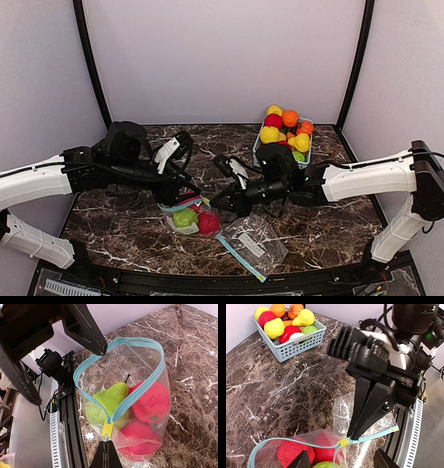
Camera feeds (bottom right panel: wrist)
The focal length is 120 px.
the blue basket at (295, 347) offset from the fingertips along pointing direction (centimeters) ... 35.4
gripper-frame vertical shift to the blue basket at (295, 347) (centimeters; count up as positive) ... +5.9
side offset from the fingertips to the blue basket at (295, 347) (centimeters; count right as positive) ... -15.5
